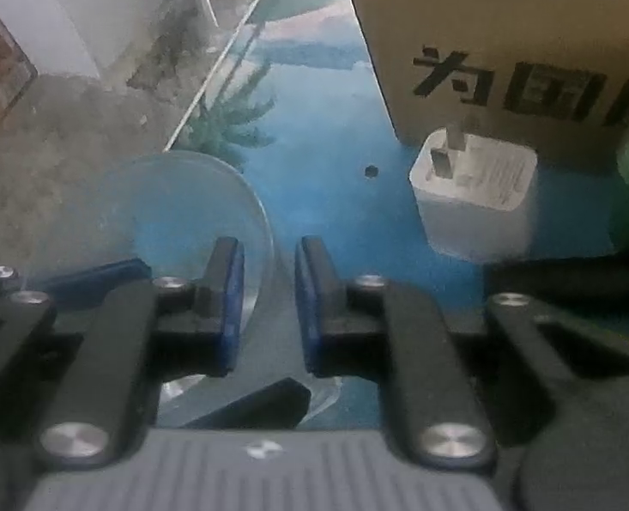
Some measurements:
### camera to the black cylinder at x=589, y=276 distance pls
Answer in inches.
Approximately 8.7 in

### Which has the larger depth value, the spot at x=116, y=53 or the white charger plug at x=477, y=199?
The spot at x=116, y=53

### If you measured straight from the spot at x=116, y=53 to the white charger plug at x=477, y=199 with a ruler, what would you get in inches?
Approximately 45.1 in

### The spot at x=469, y=271 — depth in inches?
Approximately 10.3 in

### Given the spot at x=450, y=210 and the spot at x=193, y=53, return the one closer to the camera.
The spot at x=450, y=210

### what is distance between the spot at x=469, y=271 and the spot at x=539, y=96
Answer in inches.
Approximately 3.0 in

### Is the spot at x=277, y=92 or the spot at x=346, y=202 the nearer one?
The spot at x=346, y=202

